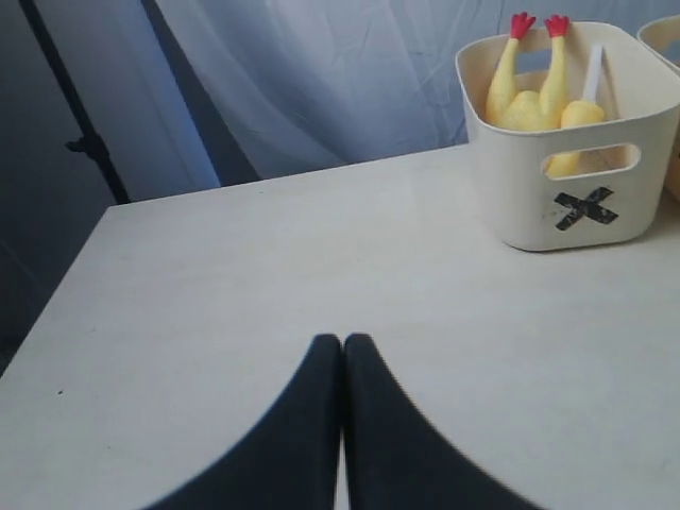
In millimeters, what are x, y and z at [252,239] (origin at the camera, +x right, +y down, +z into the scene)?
(-108, 11, 654)

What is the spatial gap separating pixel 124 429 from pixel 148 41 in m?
0.72

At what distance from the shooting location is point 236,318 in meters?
0.55

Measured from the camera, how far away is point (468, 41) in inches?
30.50

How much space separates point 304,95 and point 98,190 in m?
0.62

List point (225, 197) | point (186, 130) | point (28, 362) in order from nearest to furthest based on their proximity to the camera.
point (28, 362) < point (225, 197) < point (186, 130)

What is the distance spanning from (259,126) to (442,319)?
630 millimetres

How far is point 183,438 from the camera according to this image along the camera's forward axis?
0.45m

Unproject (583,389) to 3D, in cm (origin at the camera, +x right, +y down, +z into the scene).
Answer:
(18.9, 12.2, 40.7)

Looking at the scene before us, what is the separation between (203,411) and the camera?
46.4 cm

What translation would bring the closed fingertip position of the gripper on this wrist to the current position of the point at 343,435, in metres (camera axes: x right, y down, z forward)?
(-0.001, 0.007, -0.019)

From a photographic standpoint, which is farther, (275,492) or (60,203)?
(60,203)

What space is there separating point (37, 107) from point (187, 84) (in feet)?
1.21

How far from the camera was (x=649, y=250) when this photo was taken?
1.657 feet

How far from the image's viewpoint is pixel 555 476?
0.36 metres

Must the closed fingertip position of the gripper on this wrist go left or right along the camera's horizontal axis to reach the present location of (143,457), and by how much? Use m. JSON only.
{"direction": "left", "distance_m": 0.164}

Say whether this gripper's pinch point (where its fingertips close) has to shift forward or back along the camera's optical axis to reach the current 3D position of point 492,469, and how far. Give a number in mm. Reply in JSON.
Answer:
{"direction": "forward", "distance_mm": 255}

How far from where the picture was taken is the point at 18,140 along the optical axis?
1172 mm

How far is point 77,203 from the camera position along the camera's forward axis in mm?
1271

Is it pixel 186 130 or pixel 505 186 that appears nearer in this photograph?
pixel 505 186

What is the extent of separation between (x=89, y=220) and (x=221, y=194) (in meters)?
0.70

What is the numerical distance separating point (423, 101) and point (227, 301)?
18.59 inches

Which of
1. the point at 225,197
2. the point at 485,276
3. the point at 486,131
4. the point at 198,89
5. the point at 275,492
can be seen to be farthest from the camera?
the point at 198,89

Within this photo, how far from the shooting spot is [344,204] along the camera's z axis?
67.3 centimetres

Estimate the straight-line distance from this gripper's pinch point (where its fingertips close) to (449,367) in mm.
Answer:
351

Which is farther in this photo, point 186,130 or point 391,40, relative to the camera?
point 186,130

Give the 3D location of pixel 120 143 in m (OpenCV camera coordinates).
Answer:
(-0.460, -0.183, 1.113)
